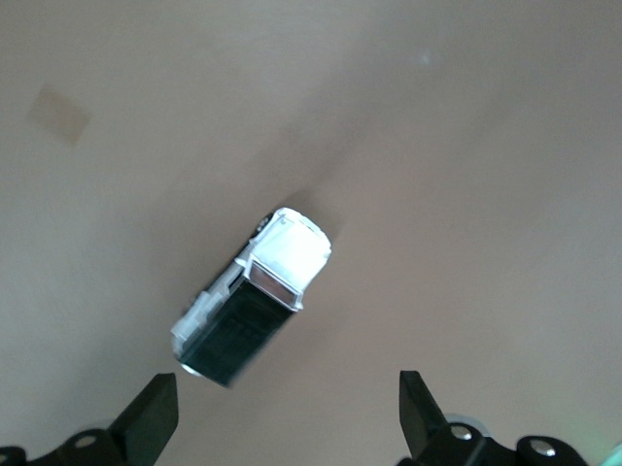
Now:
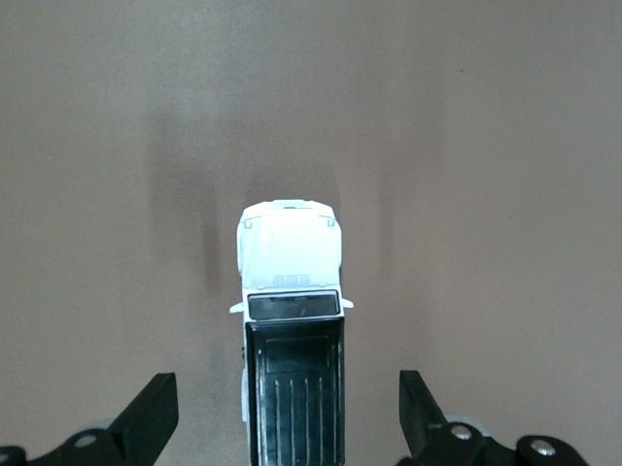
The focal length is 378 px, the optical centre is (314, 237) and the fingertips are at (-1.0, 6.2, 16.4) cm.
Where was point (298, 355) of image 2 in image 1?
[256, 314]
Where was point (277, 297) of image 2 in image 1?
[266, 273]
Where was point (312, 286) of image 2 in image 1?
[288, 281]
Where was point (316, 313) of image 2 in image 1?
[282, 298]
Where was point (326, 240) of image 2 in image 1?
[315, 261]
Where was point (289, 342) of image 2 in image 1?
[257, 304]
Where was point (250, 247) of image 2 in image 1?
[274, 234]
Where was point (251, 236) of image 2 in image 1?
[280, 229]
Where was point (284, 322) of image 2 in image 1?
[263, 292]
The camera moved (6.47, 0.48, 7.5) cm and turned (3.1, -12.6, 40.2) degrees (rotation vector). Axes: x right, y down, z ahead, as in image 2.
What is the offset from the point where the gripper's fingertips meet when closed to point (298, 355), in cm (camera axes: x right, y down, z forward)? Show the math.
Match in image 1: (256, 314)
Lens distortion: small
Without the rotation = (256, 314) rotated by (-3.1, 12.6, -40.2) degrees = (404, 326)
Disparity in x = 404 − 298 = 106 px
Pixels from centre = 404 − 314 = 90 px
Depth = (focal length × move right − pixels from centre × move ahead) ÷ disparity = (378 × 6.47 − 90 × 7.5) ÷ 106 = (2445.66 − 675) ÷ 106 = 1770.66 ÷ 106 = 16.7 cm
Right of the camera = (x − centre x) × depth ÷ focal length = (298 − 314) × 16.7 ÷ 378 = -0.7 cm
Down from the camera = (y − centre y) × depth ÷ focal length = (355 − 237) × 16.7 ÷ 378 = 5.2 cm
From the fingertips = (right, down, depth) − fingertips = (-0.7, 5.2, 16.7) − (-1.0, 6.2, 16.4) = (0.3, -1.0, 0.3) cm
Would closing now pinch that exact spot? yes
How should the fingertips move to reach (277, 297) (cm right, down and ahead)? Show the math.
Match in image 1: (266, 273)
Lens distortion: small
Without the rotation = (266, 273) rotated by (-3.1, 12.6, -40.2) degrees = (385, 287)
Disparity in x = 385 − 277 = 108 px
Pixels from centre = 385 − 314 = 71 px
Depth = (focal length × move right − pixels from centre × move ahead) ÷ disparity = (378 × 6.47 − 71 × 7.5) ÷ 108 = (2445.66 − 532.5) ÷ 108 = 1913.16 ÷ 108 = 17.7 cm
Right of the camera = (x − centre x) × depth ÷ focal length = (277 − 314) × 17.7 ÷ 378 = -1.7 cm
Down from the camera = (y − centre y) × depth ÷ focal length = (297 − 237) × 17.7 ÷ 378 = 2.8 cm
From the fingertips = (right, down, depth) − fingertips = (-1.7, 2.8, 17.7) − (-1.0, 6.2, 16.4) = (-0.7, -3.4, 1.3) cm
Would closing now pinch that exact spot? no
